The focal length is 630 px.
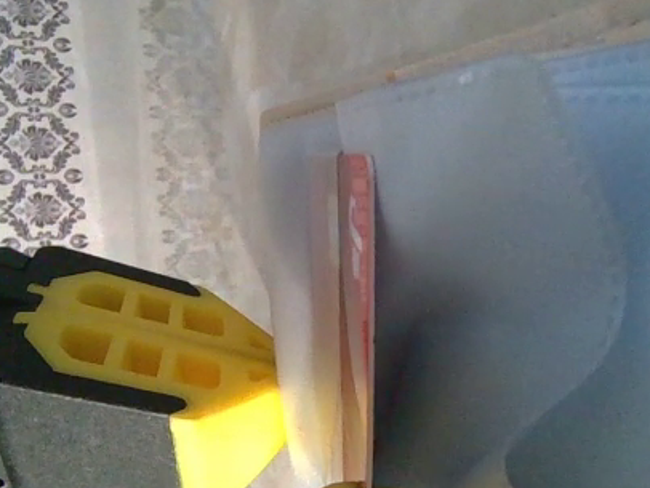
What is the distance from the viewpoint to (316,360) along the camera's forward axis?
0.143 meters

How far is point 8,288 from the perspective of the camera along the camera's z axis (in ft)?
0.462

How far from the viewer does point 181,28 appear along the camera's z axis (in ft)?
2.078

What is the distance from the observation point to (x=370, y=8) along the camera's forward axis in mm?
119

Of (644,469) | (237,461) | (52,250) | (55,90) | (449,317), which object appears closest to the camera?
(644,469)

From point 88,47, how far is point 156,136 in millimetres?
98

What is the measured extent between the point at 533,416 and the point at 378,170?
52mm

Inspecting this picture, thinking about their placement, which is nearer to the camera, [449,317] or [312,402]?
[449,317]

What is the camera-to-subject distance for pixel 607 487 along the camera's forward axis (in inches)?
2.51

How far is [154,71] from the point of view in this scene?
0.620m

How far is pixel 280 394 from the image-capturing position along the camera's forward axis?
0.474ft

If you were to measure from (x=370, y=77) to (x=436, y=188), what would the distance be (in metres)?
0.033

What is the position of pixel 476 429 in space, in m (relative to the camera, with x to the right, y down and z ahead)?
(0.023, 0.028, 0.092)

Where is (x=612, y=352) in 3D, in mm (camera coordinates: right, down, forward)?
(30, 11, 64)

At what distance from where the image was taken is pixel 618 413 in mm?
62

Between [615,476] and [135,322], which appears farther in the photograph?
[135,322]

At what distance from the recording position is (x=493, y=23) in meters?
0.086

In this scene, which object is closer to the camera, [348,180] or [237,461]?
[348,180]

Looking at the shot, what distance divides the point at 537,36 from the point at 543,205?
0.021 m

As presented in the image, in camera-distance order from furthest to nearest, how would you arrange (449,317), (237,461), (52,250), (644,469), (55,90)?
(55,90)
(52,250)
(237,461)
(449,317)
(644,469)

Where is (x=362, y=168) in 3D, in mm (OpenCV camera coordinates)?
(7, -13, 109)

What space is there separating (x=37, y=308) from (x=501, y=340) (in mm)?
101
